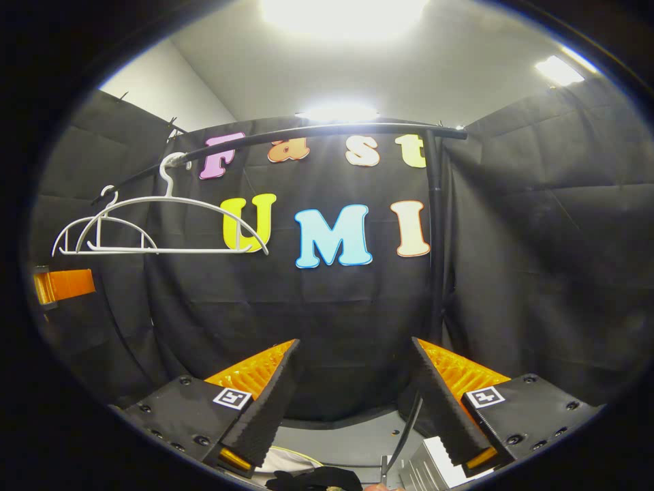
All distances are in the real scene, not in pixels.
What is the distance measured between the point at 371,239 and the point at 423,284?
13.01 inches

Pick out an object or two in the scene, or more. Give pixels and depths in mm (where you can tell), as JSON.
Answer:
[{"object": "dark crumpled garment", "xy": [313, 479]}, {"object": "rail", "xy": [327, 131], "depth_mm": 256}]

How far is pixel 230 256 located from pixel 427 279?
90.4 cm

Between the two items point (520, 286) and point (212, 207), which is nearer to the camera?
point (212, 207)

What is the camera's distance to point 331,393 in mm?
802

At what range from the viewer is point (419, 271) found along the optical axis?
899mm

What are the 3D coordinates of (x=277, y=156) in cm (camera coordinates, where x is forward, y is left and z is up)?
(105.3, 27.6, 53.3)

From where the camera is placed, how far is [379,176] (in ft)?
3.300

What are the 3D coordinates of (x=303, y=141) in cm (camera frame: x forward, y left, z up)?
(106.7, 14.6, 64.4)

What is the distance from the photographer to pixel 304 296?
35.58 inches

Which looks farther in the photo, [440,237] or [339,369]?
[339,369]

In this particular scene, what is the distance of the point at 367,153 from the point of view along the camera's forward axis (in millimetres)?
1040

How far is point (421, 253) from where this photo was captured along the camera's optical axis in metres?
0.907

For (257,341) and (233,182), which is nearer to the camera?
(257,341)

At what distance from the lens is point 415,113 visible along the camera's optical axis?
7.372 ft

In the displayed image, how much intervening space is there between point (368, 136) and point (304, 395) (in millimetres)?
1555

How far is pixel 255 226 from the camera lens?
0.982 meters

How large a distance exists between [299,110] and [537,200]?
3.206 meters
